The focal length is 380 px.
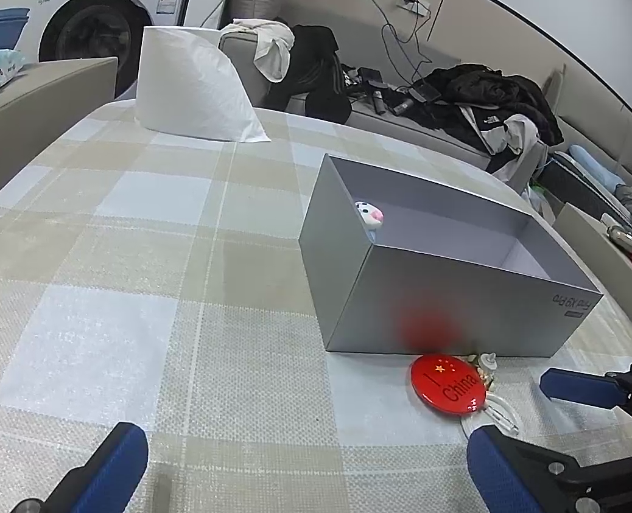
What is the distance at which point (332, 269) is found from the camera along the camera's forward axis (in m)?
0.18

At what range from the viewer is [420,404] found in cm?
16.3

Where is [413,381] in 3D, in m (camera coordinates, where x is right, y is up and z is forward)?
(0.047, -0.059, 0.170)

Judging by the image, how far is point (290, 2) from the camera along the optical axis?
1428mm

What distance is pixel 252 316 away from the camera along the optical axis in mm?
182

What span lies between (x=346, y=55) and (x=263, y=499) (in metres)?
1.77

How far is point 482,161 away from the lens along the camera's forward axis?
4.524 feet

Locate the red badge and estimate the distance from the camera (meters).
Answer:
[451, 386], 0.167 meters

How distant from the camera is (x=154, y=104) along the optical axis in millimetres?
353

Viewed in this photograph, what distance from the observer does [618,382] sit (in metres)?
0.15

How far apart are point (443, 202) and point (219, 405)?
0.19m

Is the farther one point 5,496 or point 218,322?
point 218,322

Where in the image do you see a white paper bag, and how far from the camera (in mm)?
[195,92], 348 mm

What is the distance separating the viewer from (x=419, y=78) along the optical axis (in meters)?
1.58

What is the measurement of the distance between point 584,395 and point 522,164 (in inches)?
56.54

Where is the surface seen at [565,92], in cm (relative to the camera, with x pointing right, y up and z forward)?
(150.9, 108.5, 177.4)

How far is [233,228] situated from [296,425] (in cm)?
14.2

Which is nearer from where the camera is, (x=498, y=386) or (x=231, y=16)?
(x=498, y=386)

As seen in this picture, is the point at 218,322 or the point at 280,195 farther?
the point at 280,195
